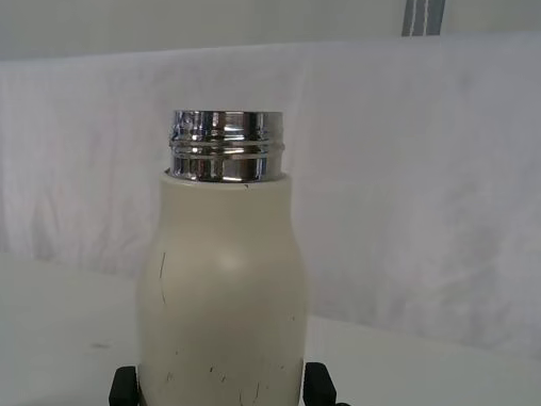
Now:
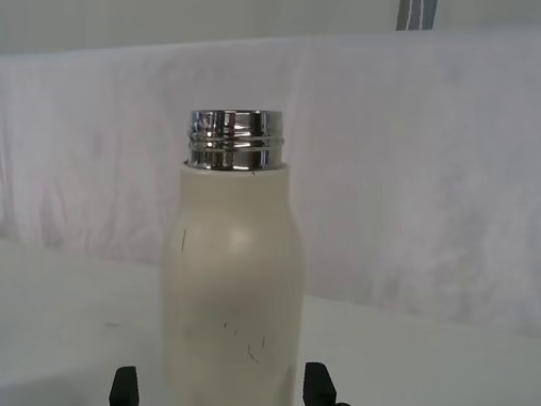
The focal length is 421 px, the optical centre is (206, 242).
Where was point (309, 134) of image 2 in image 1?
[310, 145]
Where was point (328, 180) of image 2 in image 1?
[330, 193]
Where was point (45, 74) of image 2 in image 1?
[38, 80]
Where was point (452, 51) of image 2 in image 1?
[461, 59]
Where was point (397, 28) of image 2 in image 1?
[402, 34]
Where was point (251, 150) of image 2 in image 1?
[245, 158]
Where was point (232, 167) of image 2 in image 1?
[222, 178]
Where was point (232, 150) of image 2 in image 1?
[222, 157]
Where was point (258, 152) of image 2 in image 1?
[253, 160]
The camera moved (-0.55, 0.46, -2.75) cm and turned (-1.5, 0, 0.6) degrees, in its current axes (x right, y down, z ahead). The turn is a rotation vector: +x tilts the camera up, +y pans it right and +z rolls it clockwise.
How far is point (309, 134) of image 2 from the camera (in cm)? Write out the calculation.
Same point in image 1: (310, 145)
Lens distortion: small
Corrected for the turn = (310, 145) rotated by (1.5, 0, -0.6) degrees = (310, 132)
Disparity in y = 132 − 134 = -2 px, too small to triangulate
Depth by eye ≈ 51.8 cm
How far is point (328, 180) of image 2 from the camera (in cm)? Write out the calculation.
Same point in image 1: (330, 193)
Lens distortion: small
Corrected for the turn = (330, 193) rotated by (1.5, 0, -0.6) degrees = (330, 180)
Disparity in x = 330 − 328 = 2 px, too small to triangulate
Depth by eye ≈ 52.4 cm
